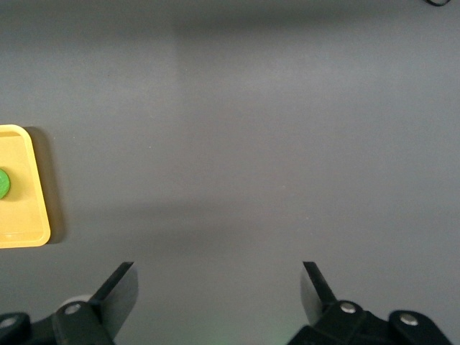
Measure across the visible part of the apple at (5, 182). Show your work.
Physical size ≈ 5.1 cm
Opposite edges: (5, 172), (5, 195)
Apparent size = 195 - 172 = 23 px
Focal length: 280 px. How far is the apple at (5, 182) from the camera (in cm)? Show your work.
Depth = focal length * physical size / apparent size = 280 * 5.1 / 23 = 62.1 cm
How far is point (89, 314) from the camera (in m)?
0.105
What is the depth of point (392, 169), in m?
0.569
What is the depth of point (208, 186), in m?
0.593
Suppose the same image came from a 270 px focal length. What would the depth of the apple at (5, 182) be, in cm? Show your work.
Depth = focal length * physical size / apparent size = 270 * 5.1 / 23 = 59.9 cm
